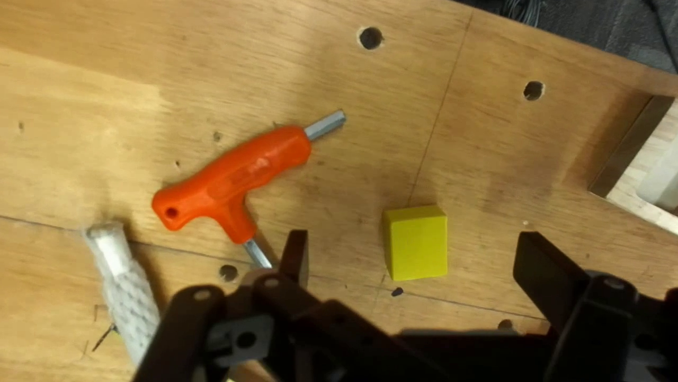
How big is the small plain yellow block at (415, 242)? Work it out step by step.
Physical span ≈ 3.4 cm
Opposite edges: (414, 207), (418, 278)
Apparent span = √((418 - 414)² + (278 - 207)²) = 71 px
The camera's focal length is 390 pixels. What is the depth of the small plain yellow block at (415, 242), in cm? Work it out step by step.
Distance = focal length · physical span / apparent span = 390 · 3.4 / 71 = 18.7 cm
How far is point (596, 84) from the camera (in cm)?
18.2
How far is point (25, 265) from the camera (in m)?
0.19
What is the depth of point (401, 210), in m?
0.19
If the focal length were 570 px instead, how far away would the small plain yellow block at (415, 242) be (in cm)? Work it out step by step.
Distance = focal length · physical span / apparent span = 570 · 3.4 / 71 = 27.3 cm
